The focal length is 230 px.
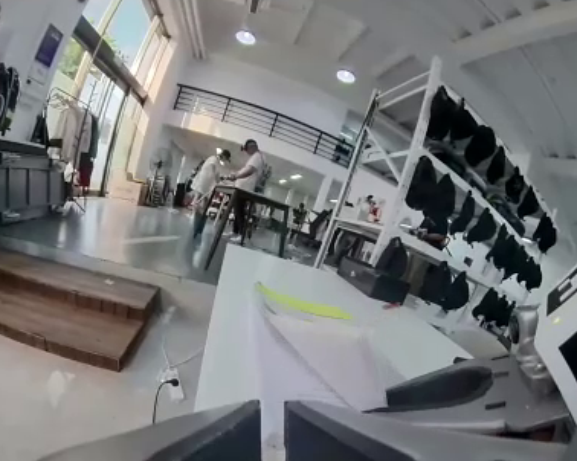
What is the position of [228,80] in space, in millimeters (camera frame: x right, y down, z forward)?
(-1457, -3970, 5650)

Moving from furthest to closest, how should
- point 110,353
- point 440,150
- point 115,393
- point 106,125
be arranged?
point 106,125 > point 440,150 > point 110,353 > point 115,393

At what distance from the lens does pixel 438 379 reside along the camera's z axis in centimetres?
13.4

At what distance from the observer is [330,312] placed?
14.87 inches

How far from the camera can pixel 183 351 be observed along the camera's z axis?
3.557 feet

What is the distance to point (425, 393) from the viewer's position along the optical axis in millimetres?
133

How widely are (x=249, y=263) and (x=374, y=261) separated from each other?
71.8 centimetres

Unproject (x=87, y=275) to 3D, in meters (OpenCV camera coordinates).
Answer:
(-1.322, 0.227, 1.188)

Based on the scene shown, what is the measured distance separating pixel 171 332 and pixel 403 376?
4.509 ft

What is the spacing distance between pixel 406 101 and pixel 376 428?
1.693 metres

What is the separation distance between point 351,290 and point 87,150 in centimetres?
372.7

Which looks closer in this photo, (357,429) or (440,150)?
(357,429)

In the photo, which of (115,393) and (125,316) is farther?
(125,316)

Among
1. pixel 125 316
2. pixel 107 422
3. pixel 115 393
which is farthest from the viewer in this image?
pixel 125 316

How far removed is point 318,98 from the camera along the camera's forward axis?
6.185 meters

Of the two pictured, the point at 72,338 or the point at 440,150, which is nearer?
the point at 72,338

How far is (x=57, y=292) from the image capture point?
0.938 meters

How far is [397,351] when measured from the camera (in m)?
0.316

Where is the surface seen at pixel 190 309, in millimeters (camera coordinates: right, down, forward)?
(-724, 555, 1517)

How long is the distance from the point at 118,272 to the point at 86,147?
2444mm

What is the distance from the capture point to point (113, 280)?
1.265 metres

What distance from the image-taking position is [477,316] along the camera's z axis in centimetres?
143.1

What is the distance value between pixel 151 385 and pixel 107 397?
8.27 inches
